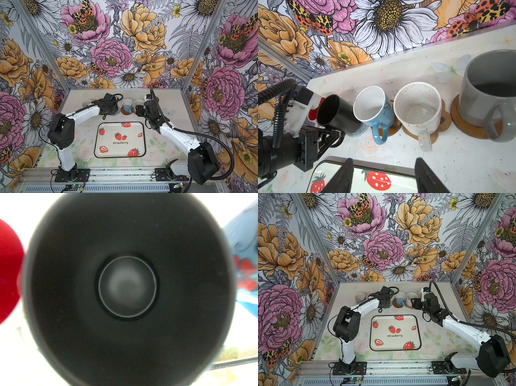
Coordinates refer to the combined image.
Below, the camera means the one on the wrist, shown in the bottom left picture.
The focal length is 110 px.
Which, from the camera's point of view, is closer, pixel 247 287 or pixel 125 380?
pixel 125 380

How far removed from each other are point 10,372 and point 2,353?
26mm

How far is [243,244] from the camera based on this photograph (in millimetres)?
70

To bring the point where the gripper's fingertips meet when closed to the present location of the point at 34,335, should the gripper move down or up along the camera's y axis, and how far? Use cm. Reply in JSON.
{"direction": "up", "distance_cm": 3.1}

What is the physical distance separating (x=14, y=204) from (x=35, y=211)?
0.108 ft

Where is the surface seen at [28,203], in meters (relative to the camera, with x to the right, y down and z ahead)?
(-0.150, -0.121, 0.159)

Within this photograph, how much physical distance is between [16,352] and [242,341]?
1.083 ft

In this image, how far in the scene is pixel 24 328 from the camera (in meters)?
0.157

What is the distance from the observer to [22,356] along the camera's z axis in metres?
0.158

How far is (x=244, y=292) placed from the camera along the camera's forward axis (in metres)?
0.081

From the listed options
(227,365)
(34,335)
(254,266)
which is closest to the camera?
(34,335)

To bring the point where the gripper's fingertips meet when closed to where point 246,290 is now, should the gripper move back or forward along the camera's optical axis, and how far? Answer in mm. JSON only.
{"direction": "back", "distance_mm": 20}

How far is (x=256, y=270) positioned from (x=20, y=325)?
255 millimetres

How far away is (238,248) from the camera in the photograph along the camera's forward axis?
0.074 m

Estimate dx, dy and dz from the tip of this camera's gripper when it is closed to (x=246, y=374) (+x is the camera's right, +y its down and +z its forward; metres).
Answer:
(0.169, 0.066, 0.064)

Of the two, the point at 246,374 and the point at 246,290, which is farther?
the point at 246,374

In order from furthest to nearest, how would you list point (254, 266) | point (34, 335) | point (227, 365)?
point (227, 365) → point (254, 266) → point (34, 335)

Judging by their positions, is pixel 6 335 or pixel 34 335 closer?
pixel 34 335

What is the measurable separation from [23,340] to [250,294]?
0.257 meters

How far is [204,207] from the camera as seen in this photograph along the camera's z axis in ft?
0.131

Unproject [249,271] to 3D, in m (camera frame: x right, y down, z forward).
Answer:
(0.076, -0.011, 0.067)

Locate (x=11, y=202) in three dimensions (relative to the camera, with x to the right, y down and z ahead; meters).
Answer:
(-0.176, -0.122, 0.159)

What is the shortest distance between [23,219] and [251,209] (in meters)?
0.259

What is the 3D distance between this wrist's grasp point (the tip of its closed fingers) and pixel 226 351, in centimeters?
16.4

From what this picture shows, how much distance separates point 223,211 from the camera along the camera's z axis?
6.49 inches

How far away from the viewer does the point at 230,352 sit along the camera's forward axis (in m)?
0.164

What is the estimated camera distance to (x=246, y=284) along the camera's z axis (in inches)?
2.88
